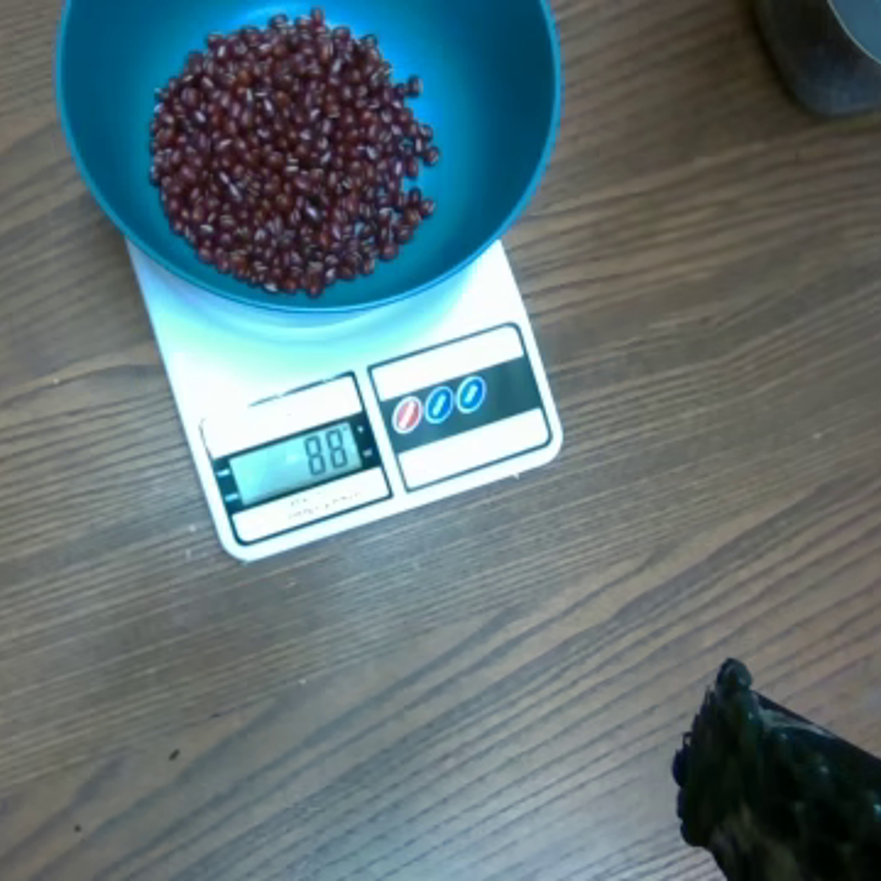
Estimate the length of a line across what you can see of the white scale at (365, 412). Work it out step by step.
Real size ≈ 15.1 cm
Edges: (179, 407), (521, 303)
Size in the image = √((521 - 179)² + (407 - 303)²) = 357 px
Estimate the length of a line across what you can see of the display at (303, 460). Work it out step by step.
Real size ≈ 5.3 cm
Edges: (236, 483), (356, 443)
Size in the image = √((356 - 236)² + (483 - 443)²) = 126 px
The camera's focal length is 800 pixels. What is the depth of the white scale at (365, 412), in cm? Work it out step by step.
Distance = focal length · real size / size in the image = 800 · 15.1 / 357 = 33.8 cm
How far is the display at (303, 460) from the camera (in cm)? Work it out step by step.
Distance = focal length · real size / size in the image = 800 · 5.3 / 126 = 33.7 cm
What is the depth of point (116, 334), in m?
0.351
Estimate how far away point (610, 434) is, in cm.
35.8
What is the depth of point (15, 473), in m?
0.341
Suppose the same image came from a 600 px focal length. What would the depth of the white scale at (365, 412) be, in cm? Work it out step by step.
Distance = focal length · real size / size in the image = 600 · 15.1 / 357 = 25.4 cm
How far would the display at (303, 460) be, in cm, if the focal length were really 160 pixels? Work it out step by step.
Distance = focal length · real size / size in the image = 160 · 5.3 / 126 = 6.7 cm
